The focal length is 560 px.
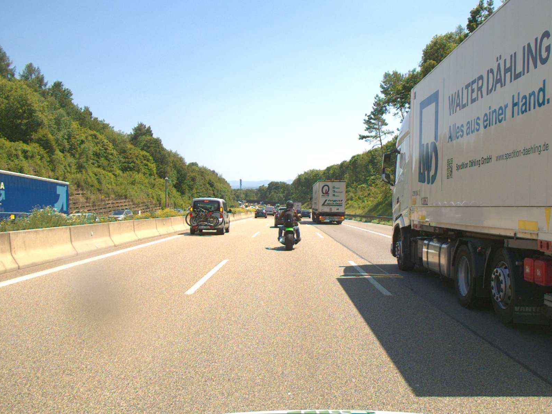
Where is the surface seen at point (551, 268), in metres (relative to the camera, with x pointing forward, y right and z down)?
(5.91, 2.98, 0.64)

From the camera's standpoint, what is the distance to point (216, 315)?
25.3 ft

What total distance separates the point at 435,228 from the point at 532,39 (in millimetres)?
4769

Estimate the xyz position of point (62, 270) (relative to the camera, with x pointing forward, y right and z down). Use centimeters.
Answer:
(1307, -491, 139)

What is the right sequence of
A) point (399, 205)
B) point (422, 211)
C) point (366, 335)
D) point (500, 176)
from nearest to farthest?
1. point (366, 335)
2. point (500, 176)
3. point (422, 211)
4. point (399, 205)

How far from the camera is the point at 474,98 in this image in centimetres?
804

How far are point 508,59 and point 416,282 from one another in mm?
5301

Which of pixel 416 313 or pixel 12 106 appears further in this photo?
pixel 12 106

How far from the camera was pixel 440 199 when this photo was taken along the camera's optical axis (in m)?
9.90

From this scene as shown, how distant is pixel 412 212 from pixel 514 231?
5.43 meters

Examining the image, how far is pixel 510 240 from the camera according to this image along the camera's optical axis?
783 cm

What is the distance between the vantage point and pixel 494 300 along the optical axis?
7395mm

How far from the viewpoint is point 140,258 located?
1590 centimetres

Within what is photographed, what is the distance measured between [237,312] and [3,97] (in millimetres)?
76461

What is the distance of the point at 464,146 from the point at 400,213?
18.3 feet

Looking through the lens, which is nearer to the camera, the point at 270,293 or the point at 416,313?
the point at 416,313

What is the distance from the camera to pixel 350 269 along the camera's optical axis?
13.3m

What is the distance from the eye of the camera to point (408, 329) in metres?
6.84

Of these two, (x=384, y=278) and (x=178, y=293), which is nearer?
(x=178, y=293)

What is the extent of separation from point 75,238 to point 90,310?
9246mm

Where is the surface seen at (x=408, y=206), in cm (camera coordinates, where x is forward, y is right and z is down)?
(1259, 304, -1)

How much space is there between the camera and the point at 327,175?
170 ft

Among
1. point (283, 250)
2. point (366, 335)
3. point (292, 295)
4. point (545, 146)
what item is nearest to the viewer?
point (545, 146)
